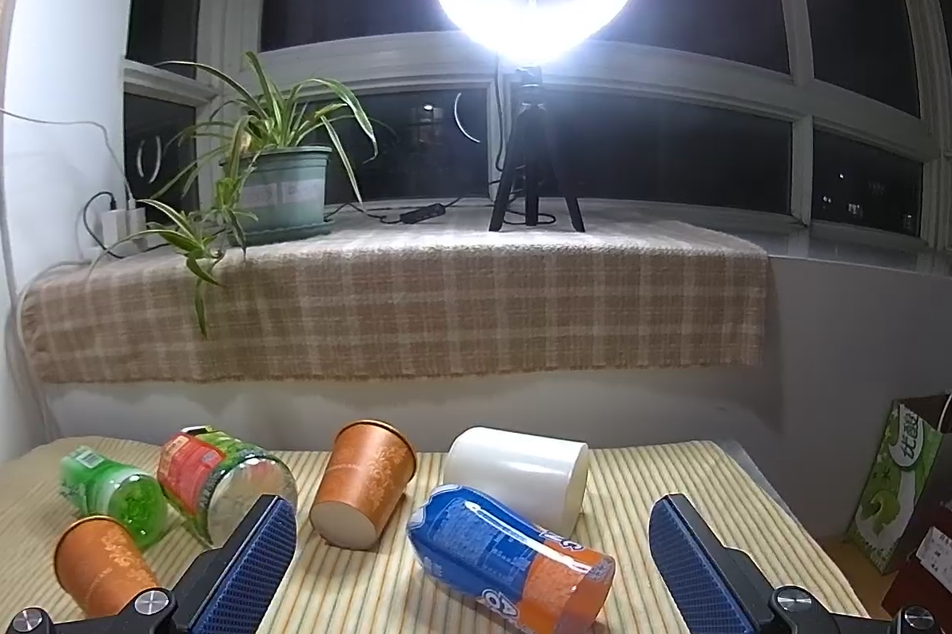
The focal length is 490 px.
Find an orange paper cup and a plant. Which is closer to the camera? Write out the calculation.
Orange paper cup: at (372, 459), depth ≈ 35.2 cm
Plant: at (271, 120), depth ≈ 52.5 cm
Compare the depths: 35.2 < 52.5
Closer: orange paper cup
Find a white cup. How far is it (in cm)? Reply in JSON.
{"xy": [537, 477], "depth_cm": 32.2}
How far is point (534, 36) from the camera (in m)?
0.457
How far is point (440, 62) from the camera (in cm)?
100.8
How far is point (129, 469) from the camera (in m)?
0.312
